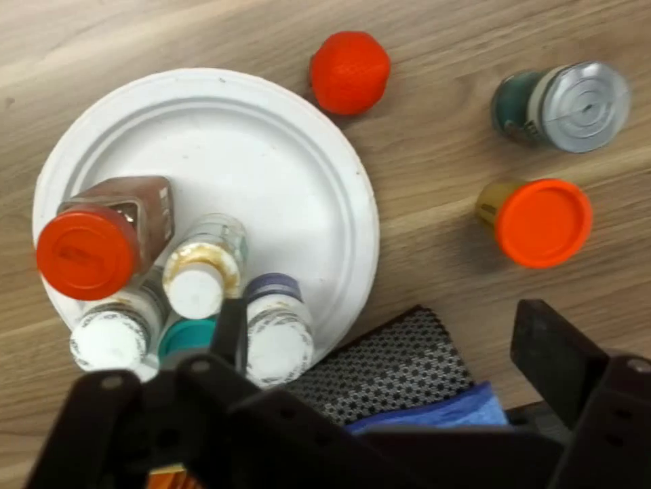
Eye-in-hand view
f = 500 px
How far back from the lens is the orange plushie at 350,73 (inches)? ~10.6 inches
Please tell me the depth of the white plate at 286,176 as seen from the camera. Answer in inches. ~12.7 inches
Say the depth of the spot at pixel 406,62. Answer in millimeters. ~311 millimeters
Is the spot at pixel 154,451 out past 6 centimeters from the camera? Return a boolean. True
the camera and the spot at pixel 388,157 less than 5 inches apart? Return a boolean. False
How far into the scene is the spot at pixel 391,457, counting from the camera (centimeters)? ~8.8 centimeters
